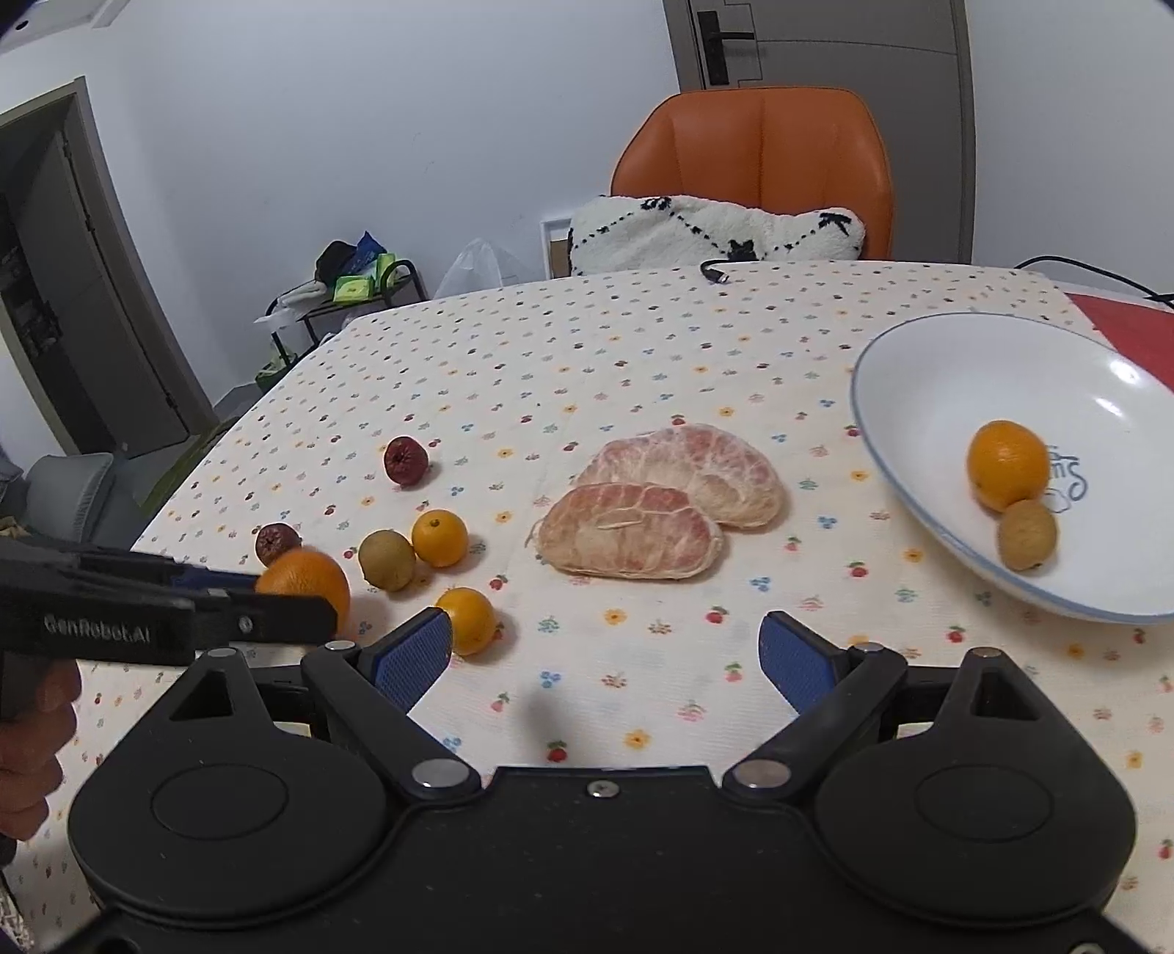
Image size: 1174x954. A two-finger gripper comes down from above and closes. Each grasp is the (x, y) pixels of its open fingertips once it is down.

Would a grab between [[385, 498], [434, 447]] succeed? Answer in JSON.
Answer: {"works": true}

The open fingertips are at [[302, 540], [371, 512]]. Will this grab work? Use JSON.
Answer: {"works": false, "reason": "misses"}

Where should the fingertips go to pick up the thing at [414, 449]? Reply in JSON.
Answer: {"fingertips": [[368, 487], [455, 454]]}

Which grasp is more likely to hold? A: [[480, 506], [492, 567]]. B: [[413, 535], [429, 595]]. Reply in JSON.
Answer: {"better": "B", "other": "slips"}

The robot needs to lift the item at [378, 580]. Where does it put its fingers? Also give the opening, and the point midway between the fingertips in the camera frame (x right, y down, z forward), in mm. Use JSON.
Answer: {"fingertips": [[338, 591], [513, 534]], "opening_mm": 87, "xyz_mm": [-80, 35, 230]}

